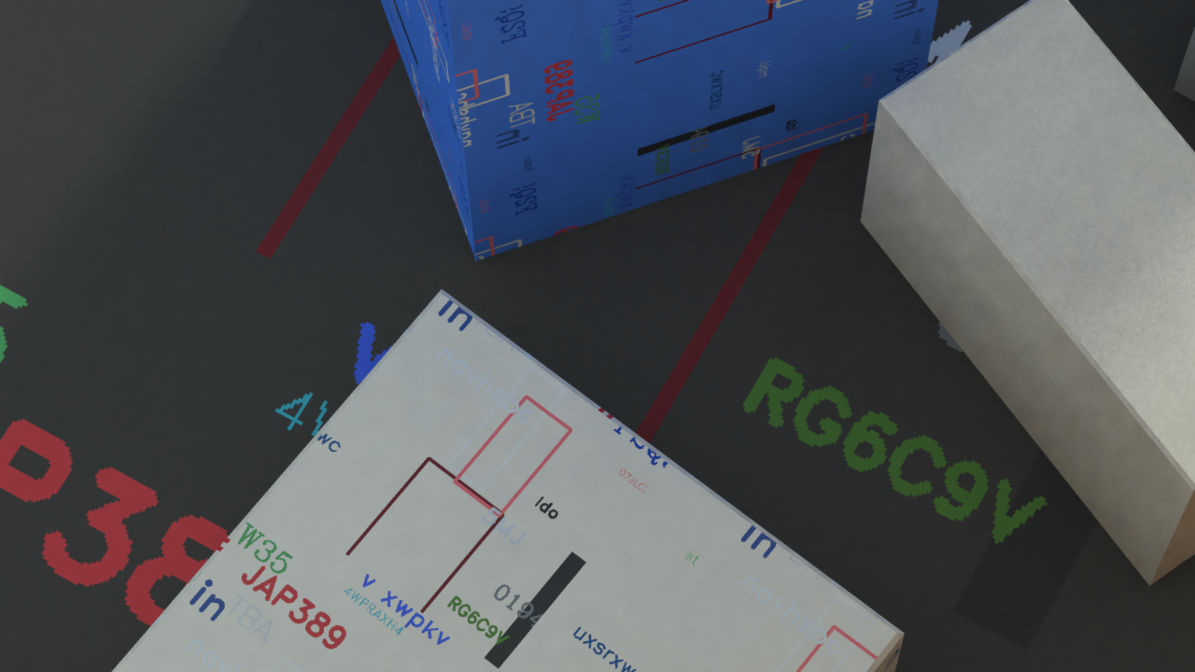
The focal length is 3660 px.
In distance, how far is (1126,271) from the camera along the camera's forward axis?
0.509 meters

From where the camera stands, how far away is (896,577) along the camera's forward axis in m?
0.542

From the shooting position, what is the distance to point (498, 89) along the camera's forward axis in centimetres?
50.4

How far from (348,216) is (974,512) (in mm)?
106

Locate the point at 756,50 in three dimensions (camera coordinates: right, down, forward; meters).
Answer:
(0.023, -0.041, 0.523)

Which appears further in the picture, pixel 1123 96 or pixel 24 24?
pixel 24 24

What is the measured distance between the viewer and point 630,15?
497 mm

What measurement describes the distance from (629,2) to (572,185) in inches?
2.25

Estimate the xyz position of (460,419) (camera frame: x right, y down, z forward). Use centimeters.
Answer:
(-2.0, 1.2, 52.4)

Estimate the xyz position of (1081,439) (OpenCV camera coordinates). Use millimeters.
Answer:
(70, 15, 528)

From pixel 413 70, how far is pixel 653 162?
41mm

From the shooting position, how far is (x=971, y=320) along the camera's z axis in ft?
1.776

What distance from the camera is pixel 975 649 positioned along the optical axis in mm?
538

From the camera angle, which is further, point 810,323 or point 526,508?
point 810,323

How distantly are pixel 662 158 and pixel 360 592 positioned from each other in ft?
0.271

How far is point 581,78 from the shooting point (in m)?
0.511

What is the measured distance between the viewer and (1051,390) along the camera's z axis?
1.730ft

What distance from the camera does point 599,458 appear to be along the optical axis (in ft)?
1.711

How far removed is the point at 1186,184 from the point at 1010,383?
0.046m

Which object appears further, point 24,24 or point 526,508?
point 24,24

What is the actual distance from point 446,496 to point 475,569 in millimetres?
12
